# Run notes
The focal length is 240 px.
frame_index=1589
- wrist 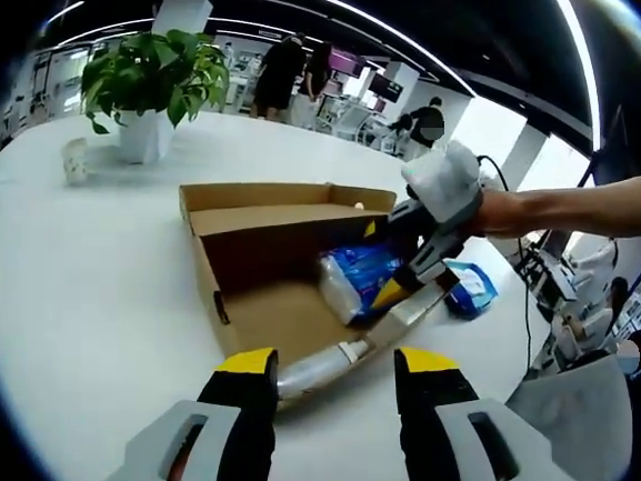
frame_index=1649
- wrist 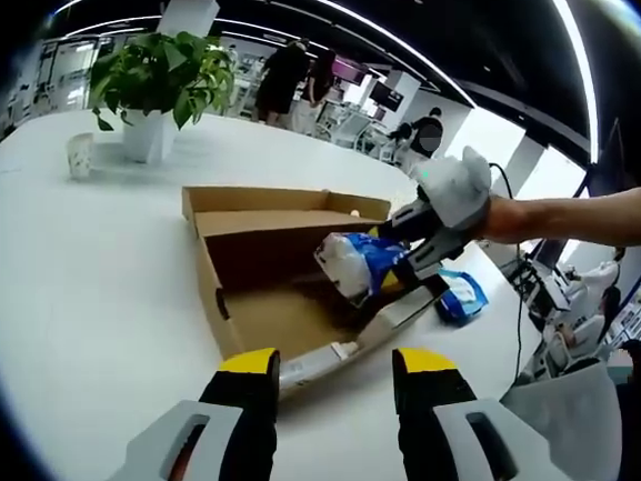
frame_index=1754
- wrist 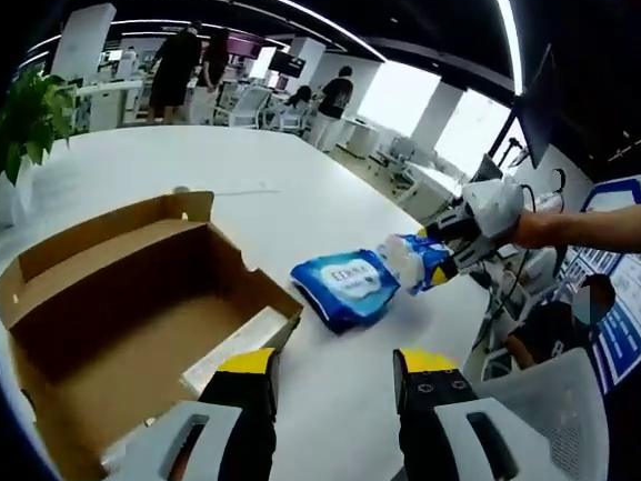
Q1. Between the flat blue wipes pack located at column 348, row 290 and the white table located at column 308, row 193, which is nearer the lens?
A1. flat blue wipes pack

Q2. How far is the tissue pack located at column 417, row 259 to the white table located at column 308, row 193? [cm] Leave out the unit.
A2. 39.7

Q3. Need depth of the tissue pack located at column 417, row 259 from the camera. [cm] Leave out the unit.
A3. 29.9

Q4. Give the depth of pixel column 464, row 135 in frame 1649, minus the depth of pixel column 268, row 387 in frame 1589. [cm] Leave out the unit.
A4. 442.0

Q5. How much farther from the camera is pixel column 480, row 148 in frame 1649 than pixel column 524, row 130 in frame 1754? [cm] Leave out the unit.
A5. 362.0

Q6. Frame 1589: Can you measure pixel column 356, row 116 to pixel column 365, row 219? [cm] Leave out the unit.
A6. 257.0

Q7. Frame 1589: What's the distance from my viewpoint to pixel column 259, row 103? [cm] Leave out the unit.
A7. 239.0

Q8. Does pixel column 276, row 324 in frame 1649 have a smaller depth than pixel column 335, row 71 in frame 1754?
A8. yes

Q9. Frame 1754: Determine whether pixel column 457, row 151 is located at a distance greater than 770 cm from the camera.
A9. no

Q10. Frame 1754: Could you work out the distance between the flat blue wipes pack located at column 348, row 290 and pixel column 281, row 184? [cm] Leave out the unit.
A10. 39.0

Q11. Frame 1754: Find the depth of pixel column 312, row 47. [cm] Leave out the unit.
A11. 482.4

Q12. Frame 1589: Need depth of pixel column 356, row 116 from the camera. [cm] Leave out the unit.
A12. 244.4

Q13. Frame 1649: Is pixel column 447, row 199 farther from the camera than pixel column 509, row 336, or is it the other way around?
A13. pixel column 509, row 336

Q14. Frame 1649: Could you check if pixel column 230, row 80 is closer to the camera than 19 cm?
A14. no

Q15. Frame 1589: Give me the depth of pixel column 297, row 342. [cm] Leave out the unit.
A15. 23.8

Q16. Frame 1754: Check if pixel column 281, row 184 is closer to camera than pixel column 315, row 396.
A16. no

